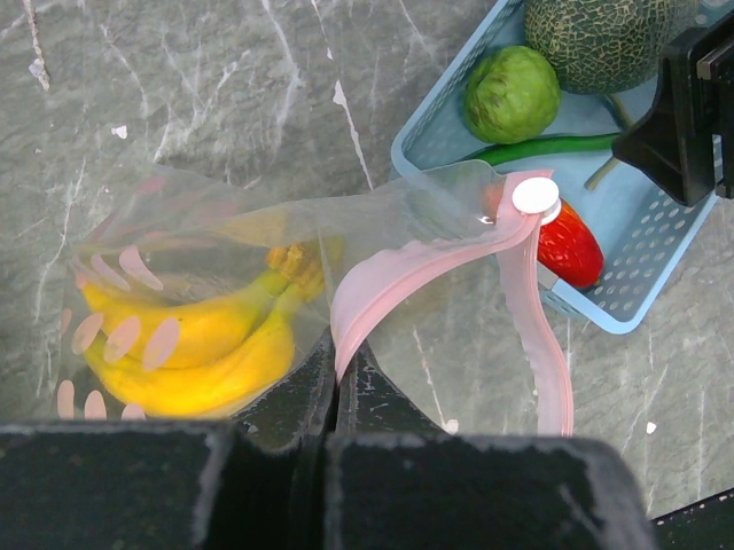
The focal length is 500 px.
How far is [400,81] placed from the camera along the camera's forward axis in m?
0.42

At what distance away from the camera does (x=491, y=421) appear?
0.41 metres

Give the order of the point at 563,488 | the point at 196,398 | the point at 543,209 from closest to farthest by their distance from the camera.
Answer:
the point at 563,488, the point at 543,209, the point at 196,398

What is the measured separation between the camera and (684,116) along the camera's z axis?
0.846ft

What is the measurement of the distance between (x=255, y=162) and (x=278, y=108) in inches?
1.94

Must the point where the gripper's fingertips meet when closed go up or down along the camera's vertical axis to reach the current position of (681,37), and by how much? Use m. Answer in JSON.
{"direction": "up", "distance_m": 0.136}

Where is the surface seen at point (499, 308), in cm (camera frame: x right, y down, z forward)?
(11.1, 2.8, 41.6)

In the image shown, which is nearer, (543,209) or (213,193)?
(543,209)

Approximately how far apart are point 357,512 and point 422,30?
1.508 ft

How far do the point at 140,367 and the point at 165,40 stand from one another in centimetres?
27.8

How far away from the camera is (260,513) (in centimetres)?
4.6

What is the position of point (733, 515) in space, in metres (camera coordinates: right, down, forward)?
(0.316, 0.207, 0.421)

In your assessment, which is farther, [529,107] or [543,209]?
[529,107]

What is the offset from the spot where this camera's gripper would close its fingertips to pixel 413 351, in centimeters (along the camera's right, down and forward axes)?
(4.4, 4.4, 25.4)

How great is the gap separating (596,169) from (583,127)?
38 mm

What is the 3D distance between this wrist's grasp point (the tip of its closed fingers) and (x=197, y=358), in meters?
0.15

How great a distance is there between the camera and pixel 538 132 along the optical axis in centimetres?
38.1

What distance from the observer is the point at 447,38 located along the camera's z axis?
1.410 ft

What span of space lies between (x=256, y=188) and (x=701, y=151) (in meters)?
0.30

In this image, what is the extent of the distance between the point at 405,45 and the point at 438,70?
3.6cm

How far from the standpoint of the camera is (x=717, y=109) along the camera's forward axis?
25.6 cm

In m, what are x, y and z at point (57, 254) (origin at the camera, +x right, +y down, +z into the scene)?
(-0.238, -0.015, 0.378)

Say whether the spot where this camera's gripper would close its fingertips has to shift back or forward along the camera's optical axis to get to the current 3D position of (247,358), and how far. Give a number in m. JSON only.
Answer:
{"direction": "forward", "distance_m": 0.117}

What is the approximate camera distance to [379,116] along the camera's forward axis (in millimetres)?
416

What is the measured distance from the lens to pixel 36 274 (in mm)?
376

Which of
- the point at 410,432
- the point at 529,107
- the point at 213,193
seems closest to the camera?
the point at 410,432

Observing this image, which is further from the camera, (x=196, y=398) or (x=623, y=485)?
(x=196, y=398)
